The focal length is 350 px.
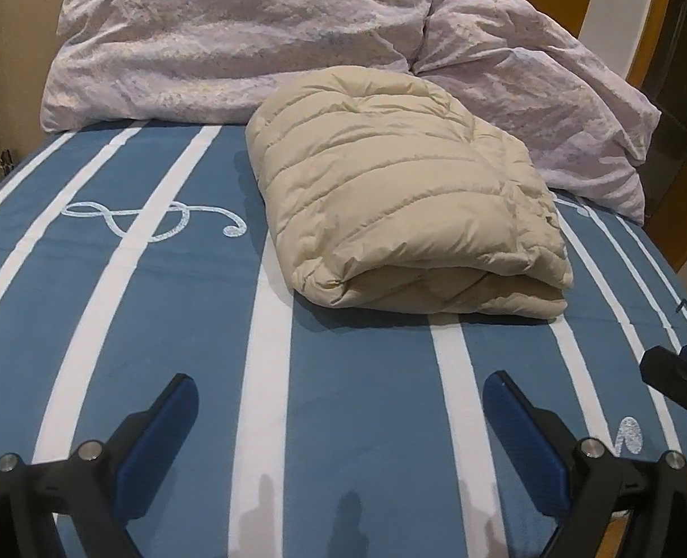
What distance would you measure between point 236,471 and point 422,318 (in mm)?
175

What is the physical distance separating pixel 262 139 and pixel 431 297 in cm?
22.5

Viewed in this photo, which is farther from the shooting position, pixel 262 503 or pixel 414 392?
pixel 414 392

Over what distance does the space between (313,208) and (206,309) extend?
10.7 cm

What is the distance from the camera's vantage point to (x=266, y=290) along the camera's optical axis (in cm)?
25.8

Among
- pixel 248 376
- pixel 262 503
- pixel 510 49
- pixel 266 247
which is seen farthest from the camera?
pixel 510 49

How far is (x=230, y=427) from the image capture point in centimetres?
18.1

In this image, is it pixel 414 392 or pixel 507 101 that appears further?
pixel 507 101

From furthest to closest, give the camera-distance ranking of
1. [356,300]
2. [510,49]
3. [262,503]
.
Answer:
[510,49]
[356,300]
[262,503]

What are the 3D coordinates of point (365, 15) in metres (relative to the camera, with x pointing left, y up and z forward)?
(-0.033, 0.385, 0.398)

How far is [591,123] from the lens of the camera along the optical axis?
446 millimetres

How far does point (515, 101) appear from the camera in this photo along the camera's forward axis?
453 mm

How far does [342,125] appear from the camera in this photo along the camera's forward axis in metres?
0.283

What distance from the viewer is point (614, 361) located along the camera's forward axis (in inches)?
10.62

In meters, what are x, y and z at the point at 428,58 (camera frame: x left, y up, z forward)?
(-0.139, 0.360, 0.470)

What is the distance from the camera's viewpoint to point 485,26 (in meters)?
0.402

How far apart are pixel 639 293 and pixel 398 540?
478mm

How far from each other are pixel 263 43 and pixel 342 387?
0.463 meters

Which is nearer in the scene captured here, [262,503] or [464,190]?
[262,503]

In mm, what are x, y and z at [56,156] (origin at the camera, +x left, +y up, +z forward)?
(418, 180, 350)

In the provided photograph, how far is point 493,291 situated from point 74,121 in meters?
0.638

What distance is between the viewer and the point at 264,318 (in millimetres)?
240

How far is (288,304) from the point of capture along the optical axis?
253 mm
